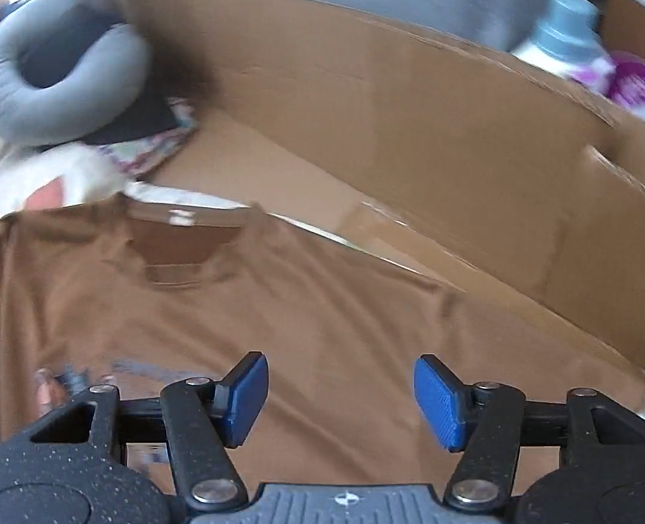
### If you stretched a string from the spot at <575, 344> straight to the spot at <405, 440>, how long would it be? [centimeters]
18.5 cm

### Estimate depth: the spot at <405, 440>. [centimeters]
33.6 cm

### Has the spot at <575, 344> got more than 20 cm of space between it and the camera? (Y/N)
Y

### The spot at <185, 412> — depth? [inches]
3.2 in

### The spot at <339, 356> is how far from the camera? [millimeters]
386 mm

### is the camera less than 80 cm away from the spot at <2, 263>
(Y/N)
Y

